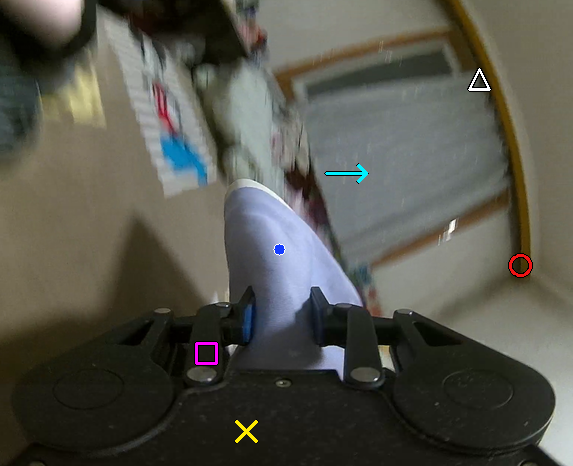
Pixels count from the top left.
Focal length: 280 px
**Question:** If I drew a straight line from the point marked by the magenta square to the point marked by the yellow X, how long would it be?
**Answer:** 0.03 metres

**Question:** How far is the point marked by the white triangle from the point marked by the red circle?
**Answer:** 1.80 metres

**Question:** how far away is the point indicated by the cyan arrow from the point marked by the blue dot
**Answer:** 1.71 metres

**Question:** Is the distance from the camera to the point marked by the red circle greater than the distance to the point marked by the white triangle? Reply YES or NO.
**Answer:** YES

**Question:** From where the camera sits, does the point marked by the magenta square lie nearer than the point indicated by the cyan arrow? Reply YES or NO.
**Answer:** YES

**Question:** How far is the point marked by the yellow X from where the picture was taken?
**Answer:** 0.04 metres

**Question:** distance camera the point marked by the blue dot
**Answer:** 0.14 metres

